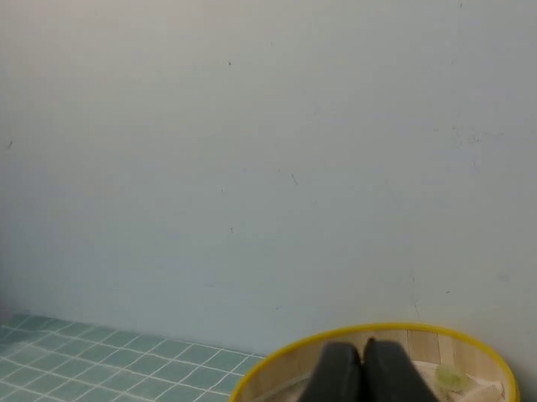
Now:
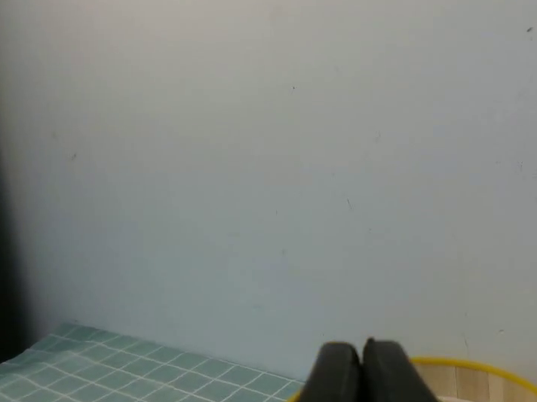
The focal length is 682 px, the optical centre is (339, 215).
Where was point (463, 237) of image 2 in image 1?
[406, 204]
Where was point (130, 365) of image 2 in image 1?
[86, 352]
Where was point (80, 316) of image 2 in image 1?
[30, 306]
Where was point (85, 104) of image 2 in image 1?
[16, 90]
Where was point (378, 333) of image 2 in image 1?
[330, 303]
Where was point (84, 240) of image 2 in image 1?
[27, 230]
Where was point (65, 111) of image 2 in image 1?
out of view
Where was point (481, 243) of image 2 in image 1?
[423, 209]
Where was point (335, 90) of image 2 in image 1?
[270, 65]
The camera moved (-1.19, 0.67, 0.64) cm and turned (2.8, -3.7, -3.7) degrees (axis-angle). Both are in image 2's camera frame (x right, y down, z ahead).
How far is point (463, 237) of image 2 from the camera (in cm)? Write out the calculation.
Same point in image 1: (406, 204)
Lens distortion: small
With the camera's turn undone = (406, 204) rotated by (-2.8, 3.7, 3.7) degrees = (450, 243)
Disparity in x = 450 - 463 = -13 px
Pixels from centre = 450 - 339 = 111 px
Depth = (focal length × move right - pixels from centre × move ahead) / disparity = (682 × (-1.19) - 111 × 0.64) / (-13) = (-811.58 - 71.04) / (-13) = -882.62 / (-13) = 67.9 cm
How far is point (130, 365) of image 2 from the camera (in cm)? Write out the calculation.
Same point in image 1: (86, 352)
Lens distortion: small
With the camera's turn undone = (86, 352) rotated by (-2.8, 3.7, 3.7) degrees = (123, 369)
Disparity in x = 123 - 130 = -7 px, too small to triangulate
Estimated depth ≈ 96.6 cm
